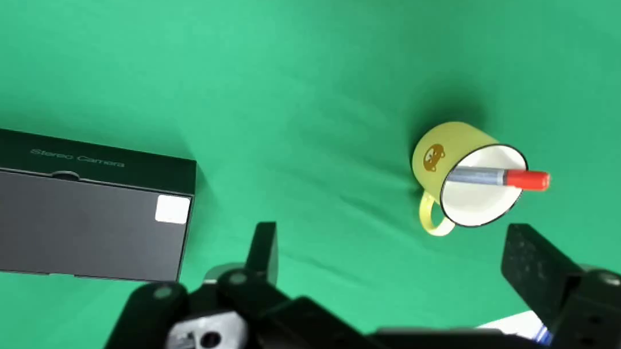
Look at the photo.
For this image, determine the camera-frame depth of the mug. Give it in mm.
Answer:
422mm
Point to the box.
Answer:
[65, 209]
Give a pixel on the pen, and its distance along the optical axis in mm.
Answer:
[488, 177], 432mm
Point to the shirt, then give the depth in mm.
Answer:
Not in this picture
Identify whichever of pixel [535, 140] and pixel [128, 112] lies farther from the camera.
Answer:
Pixel [535, 140]
